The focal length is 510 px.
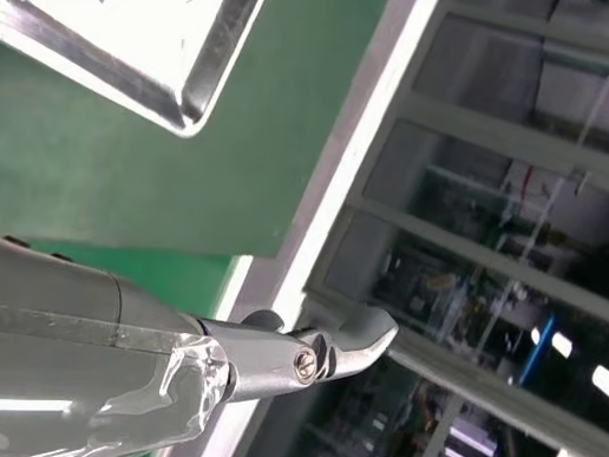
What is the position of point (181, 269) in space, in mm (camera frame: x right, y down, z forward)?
(-150, 50, 607)

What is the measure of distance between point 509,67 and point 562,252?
0.953 m

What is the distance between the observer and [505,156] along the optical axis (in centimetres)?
256.8

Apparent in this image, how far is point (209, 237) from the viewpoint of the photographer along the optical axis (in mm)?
564

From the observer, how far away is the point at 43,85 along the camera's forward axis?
319 millimetres

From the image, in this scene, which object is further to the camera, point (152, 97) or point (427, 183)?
point (427, 183)

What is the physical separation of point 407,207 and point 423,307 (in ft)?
1.712

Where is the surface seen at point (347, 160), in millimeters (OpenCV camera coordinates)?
(202, -332, 2480)

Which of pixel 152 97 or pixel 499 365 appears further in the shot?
pixel 499 365

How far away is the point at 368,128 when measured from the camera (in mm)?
2502

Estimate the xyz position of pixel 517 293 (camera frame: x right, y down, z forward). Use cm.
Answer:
(100.3, 30.7, 250.0)

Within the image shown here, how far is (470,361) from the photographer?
254.0 centimetres

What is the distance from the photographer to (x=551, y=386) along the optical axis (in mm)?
2422

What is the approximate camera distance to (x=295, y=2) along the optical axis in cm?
51.7

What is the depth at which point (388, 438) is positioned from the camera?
260.7 centimetres

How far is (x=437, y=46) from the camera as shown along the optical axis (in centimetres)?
274.2

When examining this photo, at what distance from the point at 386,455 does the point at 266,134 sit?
241.9cm

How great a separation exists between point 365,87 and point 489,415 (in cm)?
162.1

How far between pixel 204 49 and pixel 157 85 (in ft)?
0.134

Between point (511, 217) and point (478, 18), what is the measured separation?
3.383 ft

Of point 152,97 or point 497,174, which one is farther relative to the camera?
point 497,174
